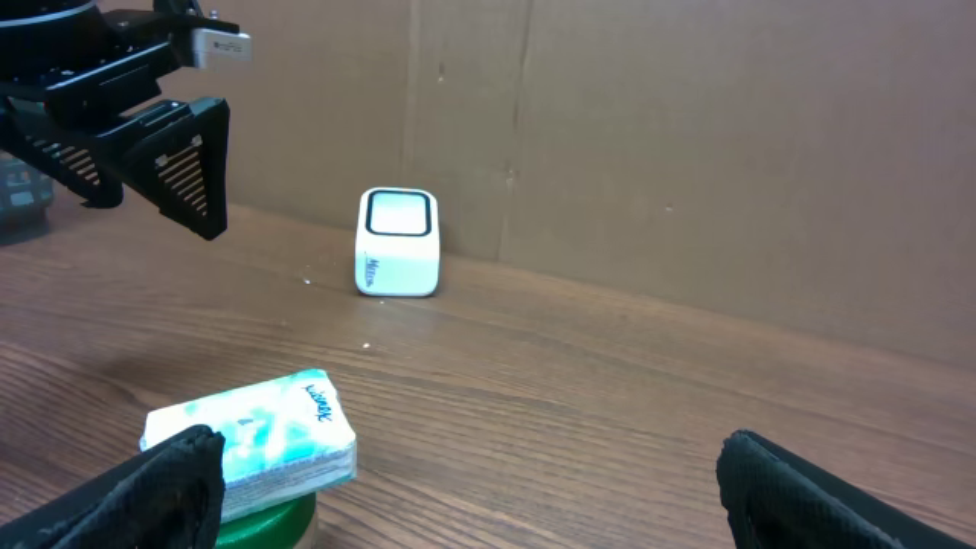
**From this photo, how wide is the scanner, in mm? Just the number.**
88

**what depth is the tissue pack at
Answer in mm. Just the number.**
196

**Measure the straight-line distance from the scanner @ (398, 241) to the tissue pack @ (252, 435). Answer in mm. Just the number.**
346

